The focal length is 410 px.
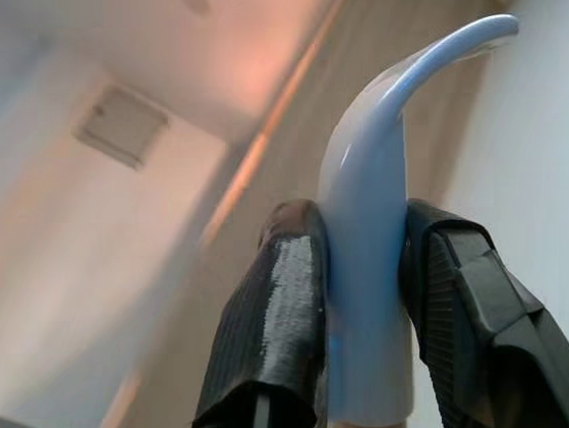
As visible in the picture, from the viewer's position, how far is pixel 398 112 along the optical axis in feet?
0.276

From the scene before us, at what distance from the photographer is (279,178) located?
90.5 cm

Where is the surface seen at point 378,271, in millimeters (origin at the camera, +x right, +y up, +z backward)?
(21, -13, -89)

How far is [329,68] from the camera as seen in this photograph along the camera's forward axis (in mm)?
938

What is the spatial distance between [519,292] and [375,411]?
49 mm

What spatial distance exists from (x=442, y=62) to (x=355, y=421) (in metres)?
0.081

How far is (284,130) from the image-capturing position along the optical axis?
2.990 feet

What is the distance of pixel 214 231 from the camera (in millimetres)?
841

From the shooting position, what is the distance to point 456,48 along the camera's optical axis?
81 mm

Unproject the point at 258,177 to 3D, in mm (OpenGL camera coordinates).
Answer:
(-56, 78, -887)

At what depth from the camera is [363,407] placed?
3.72 inches

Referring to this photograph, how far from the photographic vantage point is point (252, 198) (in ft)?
2.886

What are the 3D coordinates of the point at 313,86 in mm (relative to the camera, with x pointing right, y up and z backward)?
(67, 295, -938)

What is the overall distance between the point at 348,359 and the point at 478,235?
0.143 ft

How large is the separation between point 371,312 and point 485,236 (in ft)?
0.097

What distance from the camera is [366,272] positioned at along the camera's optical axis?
9.0cm
